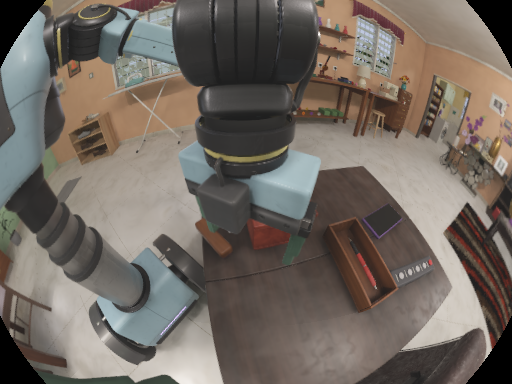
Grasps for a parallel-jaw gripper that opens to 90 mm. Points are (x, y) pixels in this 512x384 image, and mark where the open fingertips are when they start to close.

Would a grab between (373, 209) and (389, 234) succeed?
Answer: Yes

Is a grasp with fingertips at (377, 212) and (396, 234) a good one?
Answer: No

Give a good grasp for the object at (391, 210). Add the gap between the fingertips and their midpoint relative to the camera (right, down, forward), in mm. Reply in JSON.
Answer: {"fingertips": [[373, 209], [393, 231]], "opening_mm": 90, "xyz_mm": [353, 79, 380]}

